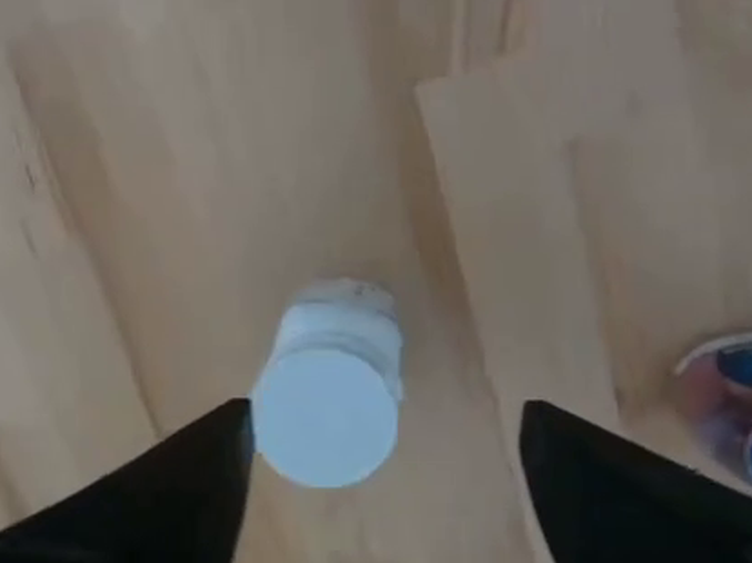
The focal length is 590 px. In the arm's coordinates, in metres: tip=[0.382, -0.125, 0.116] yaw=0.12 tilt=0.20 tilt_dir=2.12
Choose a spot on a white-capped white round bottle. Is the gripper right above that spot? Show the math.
White-capped white round bottle: pixel (329, 391)
Spot straight below the gripper: (398, 396)
Gap right in the picture ≈ -0.016 m
Gap up in the picture ≈ 0.001 m
Picture right, in the arm's axes = (cos(yaw), sin(yaw)) = (cos(0.12), sin(0.12)) = (0.993, 0.120)
Picture up, in the arm's axes = (-sin(yaw), cos(yaw)) = (-0.120, 0.993)
Move = gap right × picture right + gap up × picture up = -0.016 × (0.993, 0.120) + 0.001 × (-0.120, 0.993) = (-0.016, -0.001) m
New position = tip + move = (0.382, -0.125) + (-0.016, -0.001) = (0.366, -0.126) m
Distance to move = √((-0.016)² + (-0.001)²) = 0.016 m
Lined up (within 0.02 m)? 0.016 < 0.02, so yes
